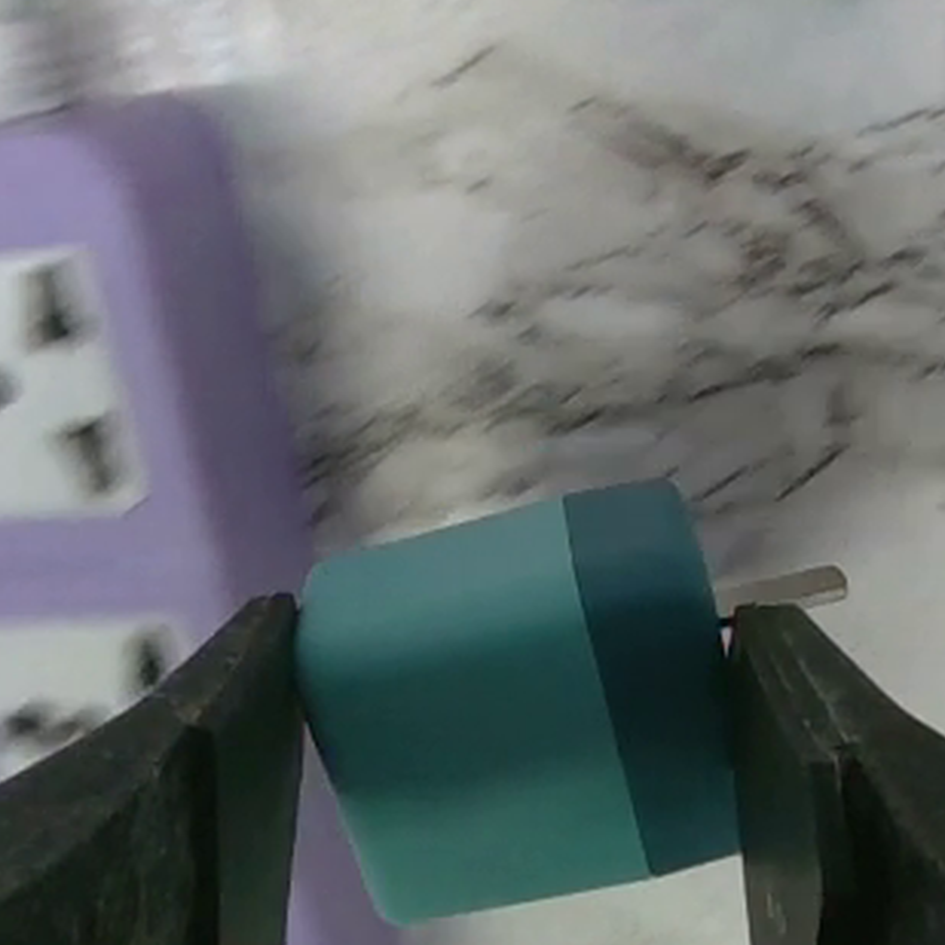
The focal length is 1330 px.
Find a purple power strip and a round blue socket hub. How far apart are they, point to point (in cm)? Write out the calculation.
Purple power strip: at (16, 255), depth ≈ 15.8 cm
Round blue socket hub: at (512, 649), depth ≈ 13.7 cm
Difference in the image plane ≈ 7.5 cm
Depth difference = 15.8 − 13.7 = 2.1 cm
Total distance = √(difference in the image plane² + depth difference²) = √(7.5² + 2.1²) = 7.8 cm
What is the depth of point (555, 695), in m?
0.139
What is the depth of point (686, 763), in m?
0.143
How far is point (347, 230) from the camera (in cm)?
18.2
